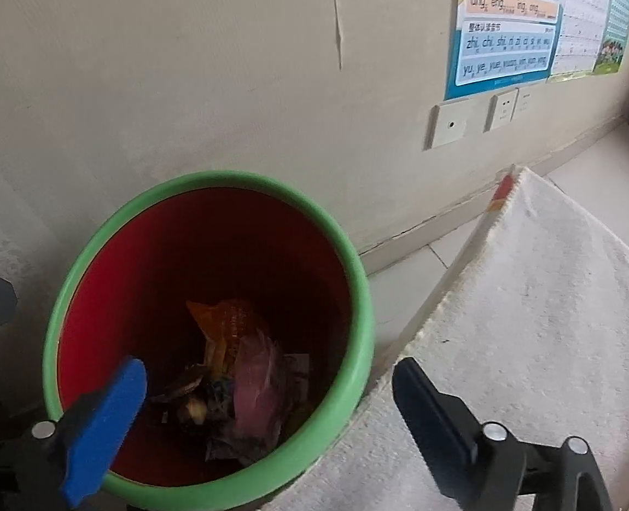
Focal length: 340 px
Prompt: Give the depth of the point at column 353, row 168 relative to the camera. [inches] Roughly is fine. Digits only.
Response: 19

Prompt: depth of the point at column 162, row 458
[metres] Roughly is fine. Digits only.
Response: 0.24

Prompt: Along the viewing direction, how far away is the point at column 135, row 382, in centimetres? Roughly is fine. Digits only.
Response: 9

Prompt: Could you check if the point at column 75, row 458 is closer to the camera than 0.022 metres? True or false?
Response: false

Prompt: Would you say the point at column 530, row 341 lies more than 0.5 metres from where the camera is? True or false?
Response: false

